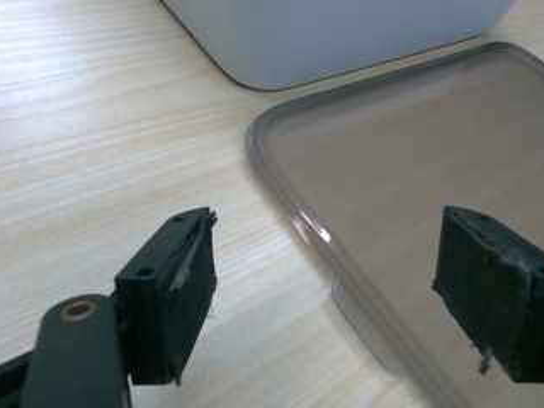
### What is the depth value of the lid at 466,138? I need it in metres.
0.235

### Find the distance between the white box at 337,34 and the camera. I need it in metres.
0.202

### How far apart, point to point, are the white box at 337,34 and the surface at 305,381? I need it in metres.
0.174

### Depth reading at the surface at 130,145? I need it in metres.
0.177

